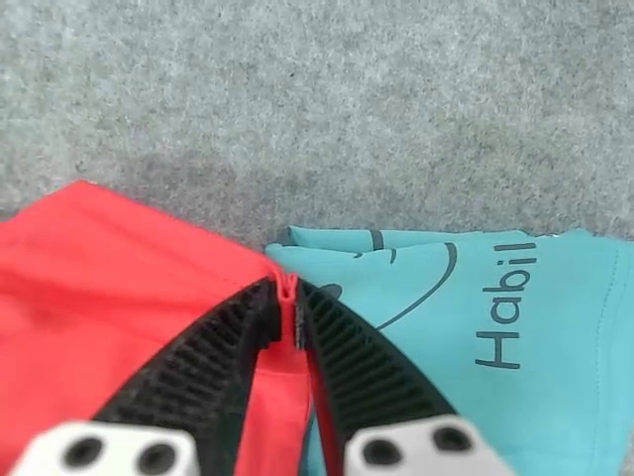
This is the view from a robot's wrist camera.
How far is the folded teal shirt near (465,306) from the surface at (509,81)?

10.1cm

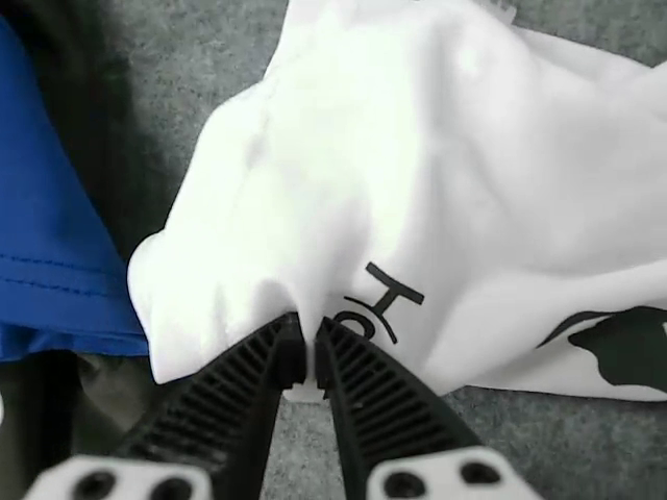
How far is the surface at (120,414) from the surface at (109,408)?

0.4cm

